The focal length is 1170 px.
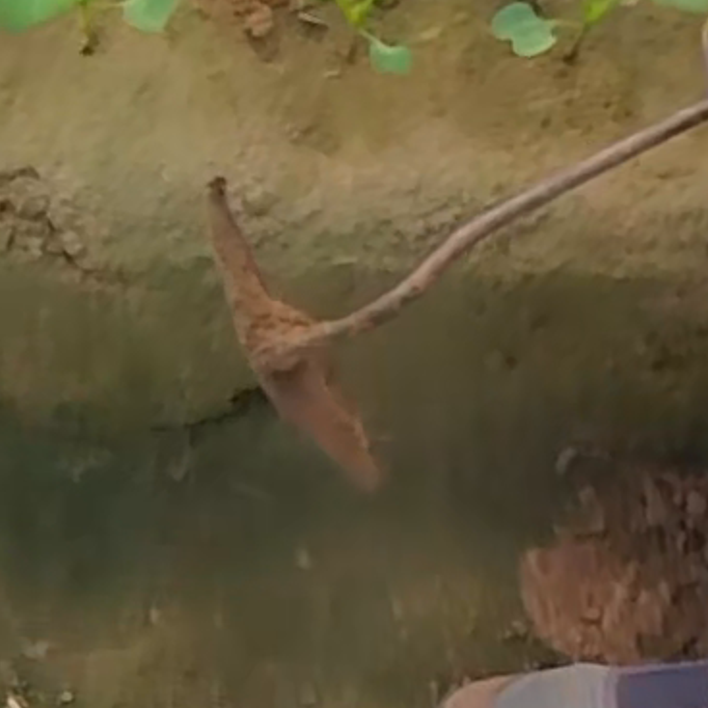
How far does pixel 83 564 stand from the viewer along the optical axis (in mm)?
650

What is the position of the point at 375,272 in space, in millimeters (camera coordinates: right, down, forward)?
(10, -42, 591)

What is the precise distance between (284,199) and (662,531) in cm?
27.1

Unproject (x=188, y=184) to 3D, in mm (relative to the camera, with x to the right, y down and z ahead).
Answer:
(-83, -85, 576)

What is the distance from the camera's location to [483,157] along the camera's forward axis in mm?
598

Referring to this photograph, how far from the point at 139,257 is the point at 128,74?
0.106 metres

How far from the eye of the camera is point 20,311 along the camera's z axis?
1.993 feet

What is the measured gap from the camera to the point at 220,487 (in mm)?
667

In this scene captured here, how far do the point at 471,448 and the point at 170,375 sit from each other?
6.69 inches

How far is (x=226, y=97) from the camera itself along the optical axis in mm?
605

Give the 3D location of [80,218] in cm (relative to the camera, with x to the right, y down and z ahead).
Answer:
(-13.9, -6.8, 58.0)

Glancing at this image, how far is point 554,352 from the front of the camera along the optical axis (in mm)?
633

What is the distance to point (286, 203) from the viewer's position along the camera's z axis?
58.7 centimetres

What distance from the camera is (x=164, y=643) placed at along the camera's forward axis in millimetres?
632

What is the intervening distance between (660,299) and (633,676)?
0.181m

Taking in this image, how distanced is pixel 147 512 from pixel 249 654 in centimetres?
9.7

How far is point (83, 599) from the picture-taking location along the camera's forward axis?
0.642m

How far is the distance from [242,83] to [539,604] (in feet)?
1.035
